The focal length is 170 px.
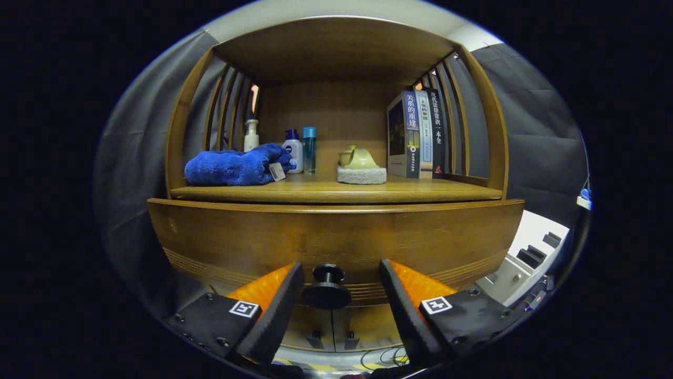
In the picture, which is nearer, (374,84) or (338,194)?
(338,194)

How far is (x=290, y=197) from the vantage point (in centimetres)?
18.7

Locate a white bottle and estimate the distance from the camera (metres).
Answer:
(293, 149), 0.452 metres

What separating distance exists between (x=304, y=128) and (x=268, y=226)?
38.5 centimetres

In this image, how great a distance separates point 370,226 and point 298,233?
0.063 metres

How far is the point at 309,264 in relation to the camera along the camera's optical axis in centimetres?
15.1

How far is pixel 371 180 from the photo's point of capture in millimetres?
243

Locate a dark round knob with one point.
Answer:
[326,287]

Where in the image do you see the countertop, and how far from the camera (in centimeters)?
(336, 190), 19.3 centimeters

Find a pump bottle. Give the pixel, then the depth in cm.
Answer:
(251, 135), 43.1 cm

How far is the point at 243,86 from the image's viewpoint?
1.178 feet

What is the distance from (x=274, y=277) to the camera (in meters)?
0.116

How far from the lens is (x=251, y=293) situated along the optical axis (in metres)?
0.086

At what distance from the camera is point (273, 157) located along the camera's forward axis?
0.293 meters

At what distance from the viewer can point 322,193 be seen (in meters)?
0.188

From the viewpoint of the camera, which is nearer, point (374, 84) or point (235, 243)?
point (235, 243)

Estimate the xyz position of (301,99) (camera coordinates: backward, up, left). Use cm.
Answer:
(-49.1, 37.8, 13.2)

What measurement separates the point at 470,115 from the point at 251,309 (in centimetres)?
46.5

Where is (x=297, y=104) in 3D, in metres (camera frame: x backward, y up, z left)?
(-0.496, 0.359, 0.146)

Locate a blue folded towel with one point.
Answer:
(234, 166)

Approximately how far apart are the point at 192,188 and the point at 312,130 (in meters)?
0.346
